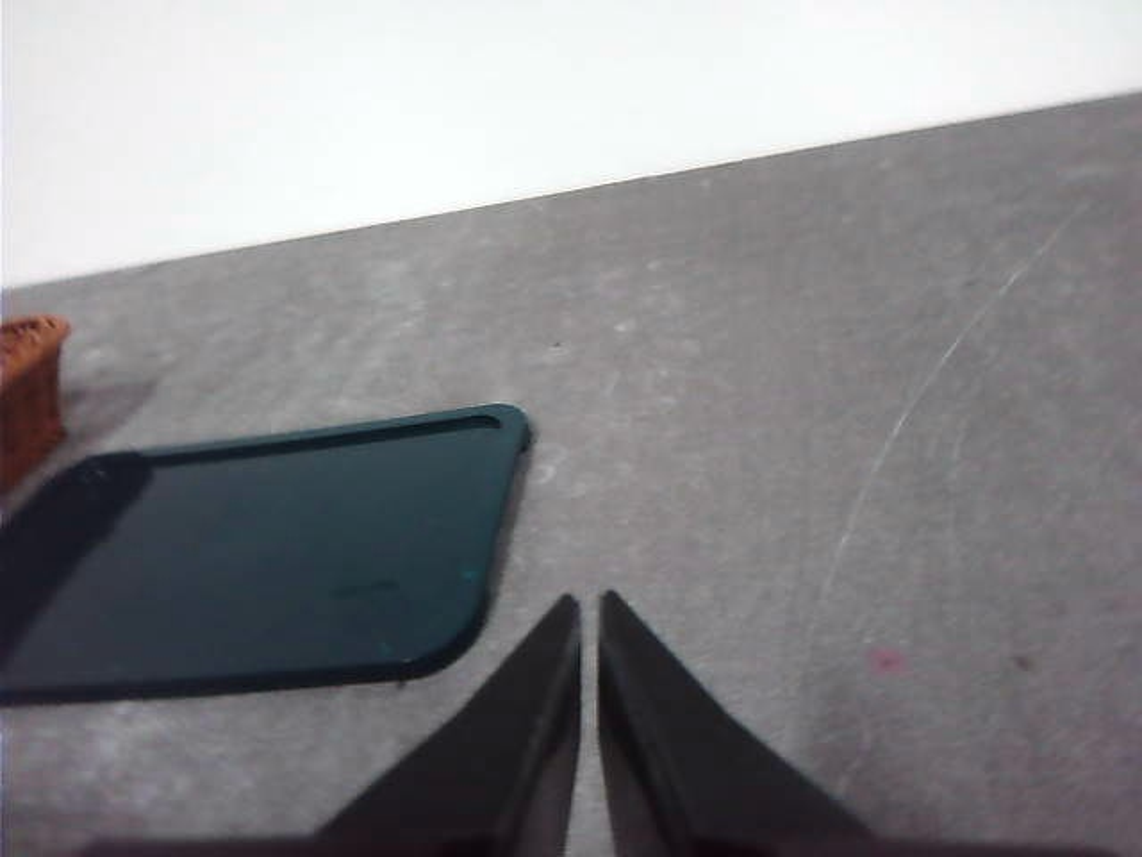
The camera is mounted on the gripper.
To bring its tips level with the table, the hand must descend 11.8 centimeters.
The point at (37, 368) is 5.2 centimeters above the table.
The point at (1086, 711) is 0.0 centimeters above the table.
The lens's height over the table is 20.9 centimeters.
